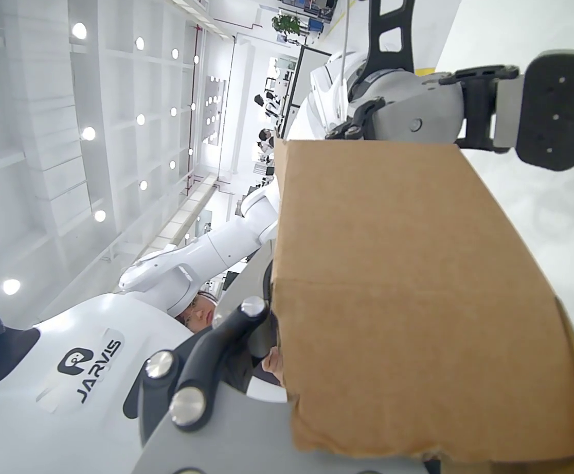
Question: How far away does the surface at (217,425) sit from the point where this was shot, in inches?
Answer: 2.2 in

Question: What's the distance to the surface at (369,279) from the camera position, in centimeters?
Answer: 6.4 cm

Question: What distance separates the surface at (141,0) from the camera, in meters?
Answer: 4.696 m

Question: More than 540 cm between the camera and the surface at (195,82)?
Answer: Yes

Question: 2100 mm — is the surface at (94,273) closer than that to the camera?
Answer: No

